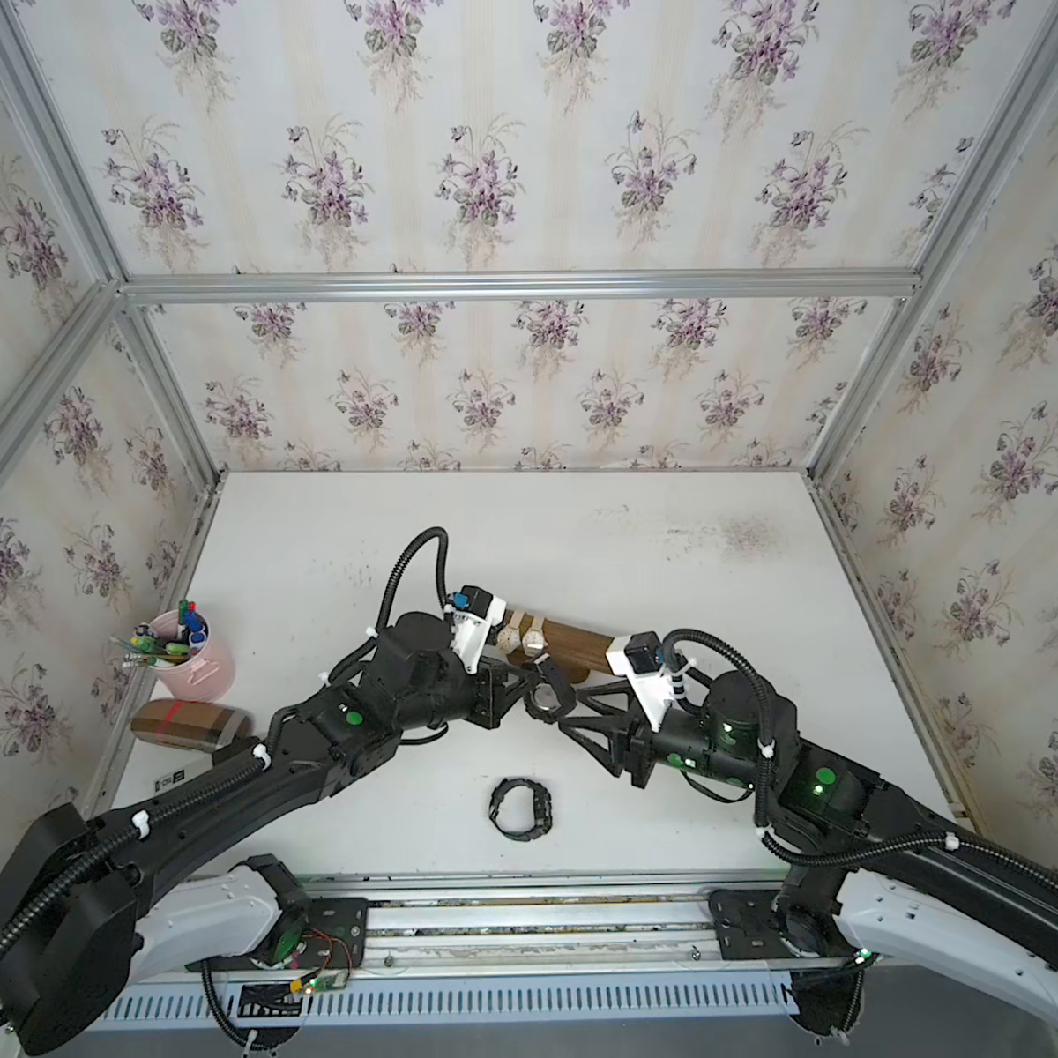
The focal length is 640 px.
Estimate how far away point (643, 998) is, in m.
0.71
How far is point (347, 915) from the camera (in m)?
0.75
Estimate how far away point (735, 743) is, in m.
0.56
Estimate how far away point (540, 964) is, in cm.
72.8
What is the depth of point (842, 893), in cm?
63.5
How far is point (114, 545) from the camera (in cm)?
96.5
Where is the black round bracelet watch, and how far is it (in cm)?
(542, 821), 78.3 cm
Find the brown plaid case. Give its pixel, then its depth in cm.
(186, 724), 86.6 cm
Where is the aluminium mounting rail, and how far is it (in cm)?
(630, 924), 75.4 cm
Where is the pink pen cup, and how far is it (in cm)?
(179, 645), 84.2 cm
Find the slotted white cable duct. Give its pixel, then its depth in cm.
(108, 999), 43.4 cm
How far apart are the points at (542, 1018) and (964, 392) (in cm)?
97.8
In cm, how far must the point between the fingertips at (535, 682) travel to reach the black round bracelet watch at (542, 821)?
17.5
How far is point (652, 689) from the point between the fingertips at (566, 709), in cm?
11.6
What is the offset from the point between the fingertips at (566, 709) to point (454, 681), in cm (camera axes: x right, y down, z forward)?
-12.0, -3.6, -2.6
